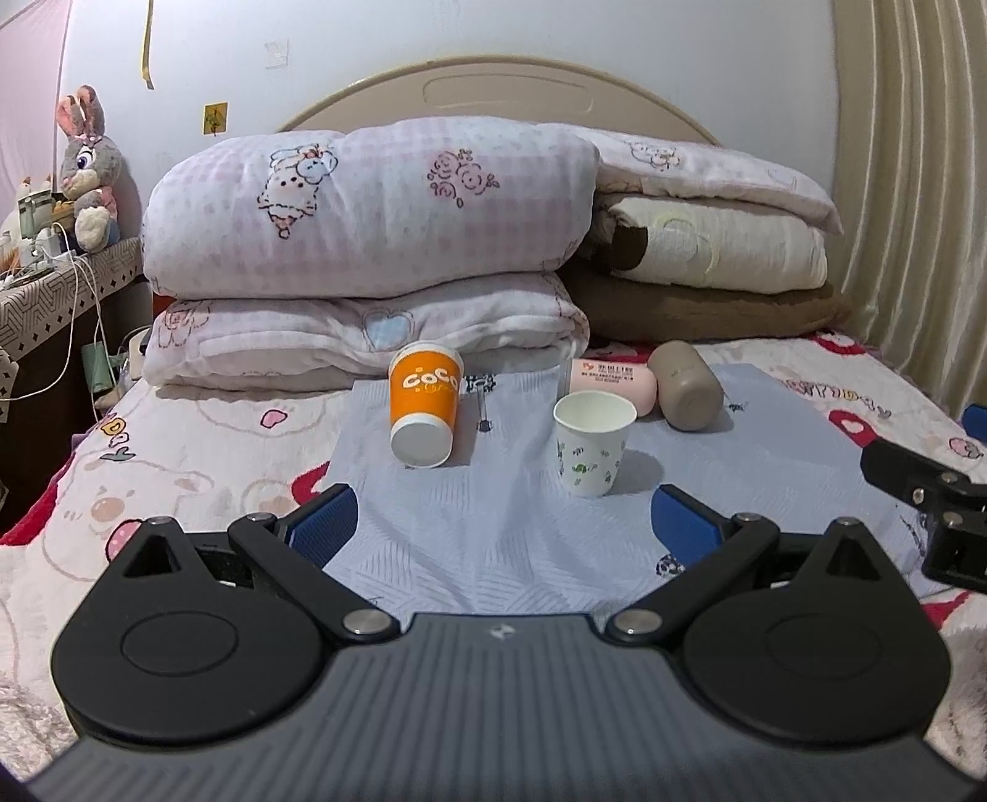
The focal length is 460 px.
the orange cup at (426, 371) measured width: 2.7 inches
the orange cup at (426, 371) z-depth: 18.7 inches
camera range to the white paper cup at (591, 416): 16.1 inches
